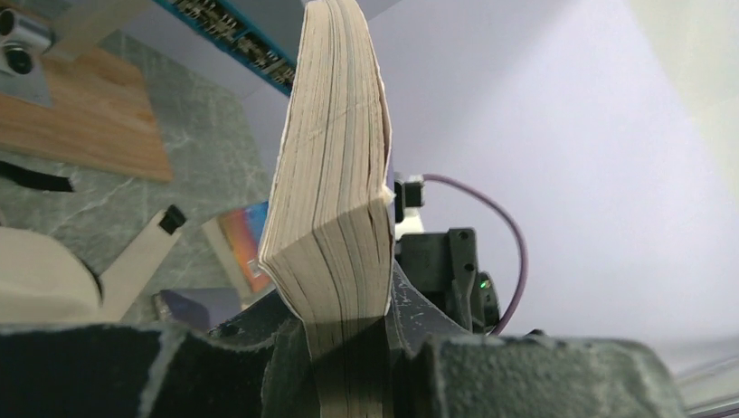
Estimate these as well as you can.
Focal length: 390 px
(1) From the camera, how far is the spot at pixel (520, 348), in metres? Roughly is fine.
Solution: 0.03 m
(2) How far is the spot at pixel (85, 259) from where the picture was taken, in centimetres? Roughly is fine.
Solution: 45 cm
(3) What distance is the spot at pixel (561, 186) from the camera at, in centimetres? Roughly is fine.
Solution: 78 cm
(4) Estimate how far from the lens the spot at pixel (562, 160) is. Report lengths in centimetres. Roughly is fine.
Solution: 78 cm
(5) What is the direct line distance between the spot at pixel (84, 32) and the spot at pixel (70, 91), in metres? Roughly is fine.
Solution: 0.12 m
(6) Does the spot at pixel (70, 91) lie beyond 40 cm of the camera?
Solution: yes
